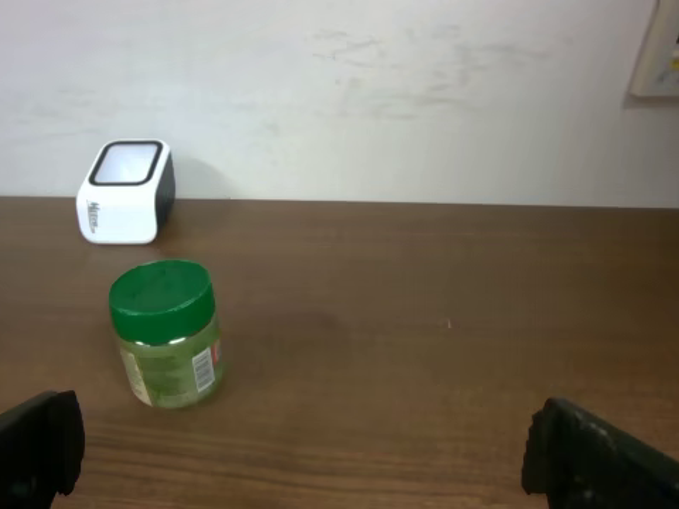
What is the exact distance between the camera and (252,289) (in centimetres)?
43.9

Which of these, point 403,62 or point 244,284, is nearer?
point 244,284

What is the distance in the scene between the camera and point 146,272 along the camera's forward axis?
0.30 m

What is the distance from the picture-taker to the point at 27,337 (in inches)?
14.34

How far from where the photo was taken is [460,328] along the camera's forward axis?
1.307ft

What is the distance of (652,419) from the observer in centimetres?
32.3

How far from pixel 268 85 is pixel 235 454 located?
0.43 m

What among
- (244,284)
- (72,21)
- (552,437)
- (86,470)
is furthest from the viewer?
(72,21)

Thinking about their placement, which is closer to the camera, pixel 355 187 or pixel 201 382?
pixel 201 382

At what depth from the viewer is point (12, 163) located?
1.984ft

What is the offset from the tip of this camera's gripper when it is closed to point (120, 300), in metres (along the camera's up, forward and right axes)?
(0.006, 0.179, -0.127)

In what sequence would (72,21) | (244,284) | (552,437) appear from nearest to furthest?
(552,437) < (244,284) < (72,21)

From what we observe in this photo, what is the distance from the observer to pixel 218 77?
550mm

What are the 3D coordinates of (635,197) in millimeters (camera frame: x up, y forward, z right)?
(74, 624, 380)

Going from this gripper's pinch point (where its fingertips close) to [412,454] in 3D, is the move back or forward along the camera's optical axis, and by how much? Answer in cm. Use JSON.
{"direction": "forward", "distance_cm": 19.3}

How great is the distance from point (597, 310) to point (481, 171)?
0.24m

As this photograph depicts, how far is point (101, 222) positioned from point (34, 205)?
0.19m

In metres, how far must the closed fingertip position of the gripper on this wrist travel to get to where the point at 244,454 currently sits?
0.21

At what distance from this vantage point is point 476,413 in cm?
31.9

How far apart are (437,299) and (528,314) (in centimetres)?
7.8

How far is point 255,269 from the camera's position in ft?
1.54

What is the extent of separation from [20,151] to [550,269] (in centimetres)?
68.6

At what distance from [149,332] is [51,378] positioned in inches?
4.89

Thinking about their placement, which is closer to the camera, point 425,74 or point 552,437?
point 552,437

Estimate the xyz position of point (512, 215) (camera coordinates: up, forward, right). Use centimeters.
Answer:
(4.9, 60.2, 21.8)

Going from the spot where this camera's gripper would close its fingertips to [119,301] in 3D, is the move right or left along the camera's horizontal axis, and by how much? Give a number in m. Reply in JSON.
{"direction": "left", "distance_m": 0.127}

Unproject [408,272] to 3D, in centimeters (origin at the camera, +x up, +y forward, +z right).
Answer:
(-1.8, 47.7, 6.9)
